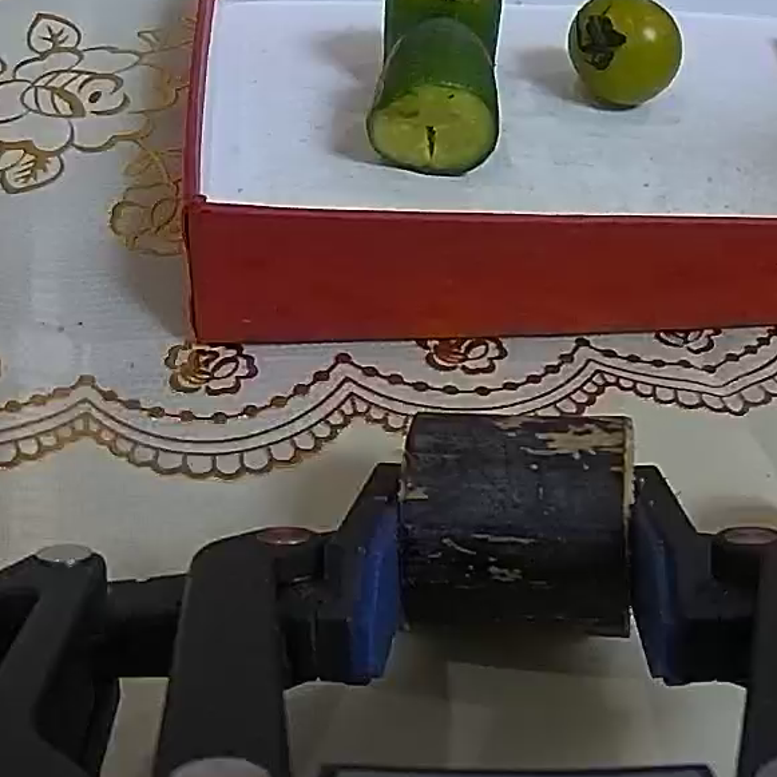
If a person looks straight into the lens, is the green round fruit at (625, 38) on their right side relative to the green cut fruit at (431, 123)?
No

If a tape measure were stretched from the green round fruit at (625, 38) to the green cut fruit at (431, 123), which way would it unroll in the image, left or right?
Left

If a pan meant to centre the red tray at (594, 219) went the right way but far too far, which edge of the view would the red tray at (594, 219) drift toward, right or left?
Left

